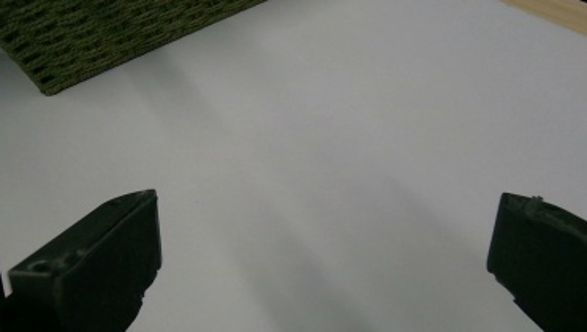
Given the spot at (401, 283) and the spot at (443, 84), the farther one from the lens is the spot at (443, 84).
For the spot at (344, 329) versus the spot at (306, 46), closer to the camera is the spot at (344, 329).
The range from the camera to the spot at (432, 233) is 218 millimetres.
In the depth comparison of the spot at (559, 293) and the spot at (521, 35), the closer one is the spot at (559, 293).
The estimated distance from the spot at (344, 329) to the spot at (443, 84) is 219 millimetres.
